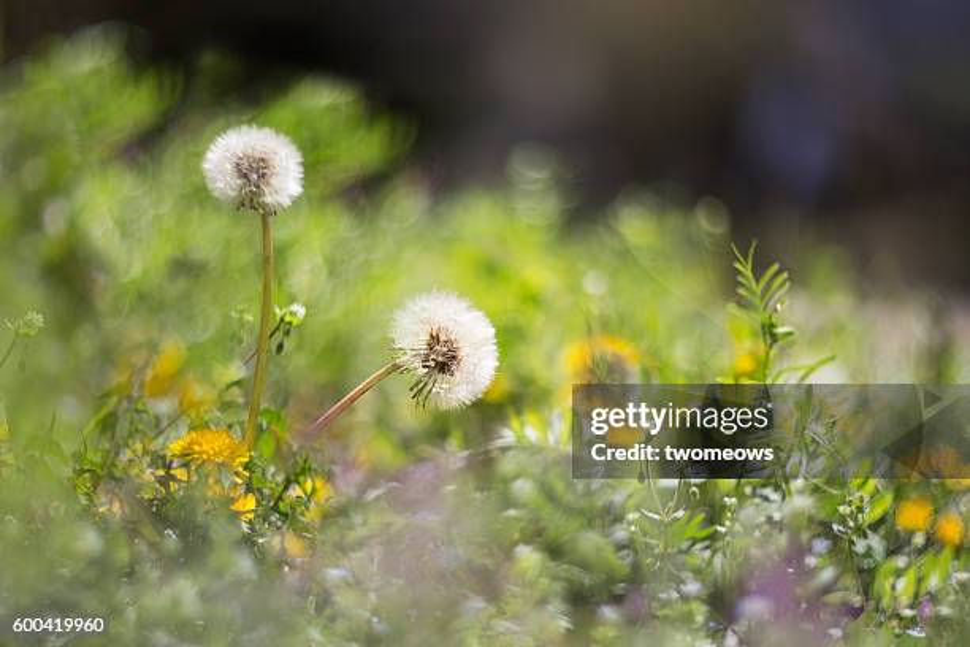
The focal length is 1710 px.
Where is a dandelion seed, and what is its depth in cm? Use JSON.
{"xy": [435, 356], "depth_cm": 65.4}
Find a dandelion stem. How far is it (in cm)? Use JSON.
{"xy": [265, 335], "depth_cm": 67.2}
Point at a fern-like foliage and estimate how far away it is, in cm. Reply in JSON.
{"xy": [763, 302], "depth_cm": 73.7}
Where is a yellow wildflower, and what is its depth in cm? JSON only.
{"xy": [211, 447], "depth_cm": 67.0}
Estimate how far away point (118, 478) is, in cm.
69.0
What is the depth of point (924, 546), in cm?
72.0
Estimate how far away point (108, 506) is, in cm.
68.5
